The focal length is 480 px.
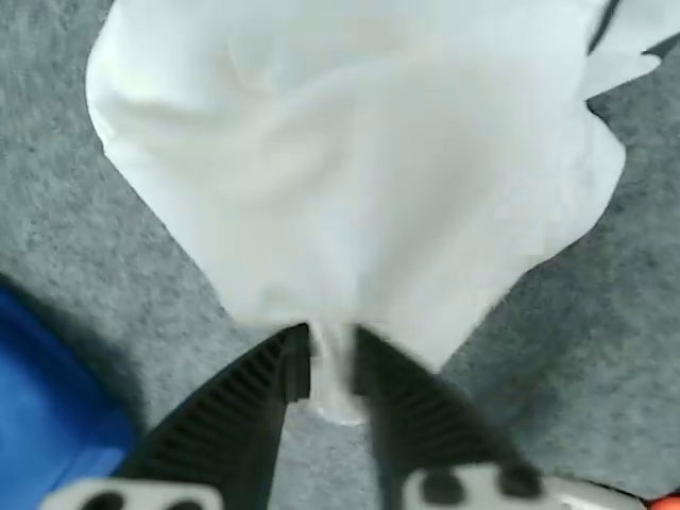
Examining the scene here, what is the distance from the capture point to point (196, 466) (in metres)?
0.08

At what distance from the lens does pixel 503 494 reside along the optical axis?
7.2cm

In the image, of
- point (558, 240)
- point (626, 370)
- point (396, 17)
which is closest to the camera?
point (396, 17)

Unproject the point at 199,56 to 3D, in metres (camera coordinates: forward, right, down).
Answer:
(0.153, -0.044, -0.063)

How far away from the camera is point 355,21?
0.15m

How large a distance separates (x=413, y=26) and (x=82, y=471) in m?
0.20

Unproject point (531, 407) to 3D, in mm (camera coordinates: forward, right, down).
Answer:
(207, 83, 65)

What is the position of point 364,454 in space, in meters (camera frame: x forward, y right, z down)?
(0.216, 0.012, 0.089)

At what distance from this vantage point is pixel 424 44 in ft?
0.50

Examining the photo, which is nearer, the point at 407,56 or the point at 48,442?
the point at 407,56

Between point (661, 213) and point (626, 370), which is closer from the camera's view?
point (661, 213)

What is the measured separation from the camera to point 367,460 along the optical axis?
217mm

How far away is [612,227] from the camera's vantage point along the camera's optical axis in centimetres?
18.0

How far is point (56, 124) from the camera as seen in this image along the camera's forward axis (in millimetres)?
172

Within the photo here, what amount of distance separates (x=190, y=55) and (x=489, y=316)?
14.5 centimetres

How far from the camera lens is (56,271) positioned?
0.628 ft

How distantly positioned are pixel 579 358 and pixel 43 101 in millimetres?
228

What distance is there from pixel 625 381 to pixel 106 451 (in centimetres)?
21.5

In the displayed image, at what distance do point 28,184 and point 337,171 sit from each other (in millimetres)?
117

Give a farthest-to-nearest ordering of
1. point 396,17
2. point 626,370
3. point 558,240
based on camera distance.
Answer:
point 626,370 → point 558,240 → point 396,17

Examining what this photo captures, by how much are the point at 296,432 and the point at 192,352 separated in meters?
0.06

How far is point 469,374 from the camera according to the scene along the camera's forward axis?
203mm

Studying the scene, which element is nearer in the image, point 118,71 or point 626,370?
point 118,71
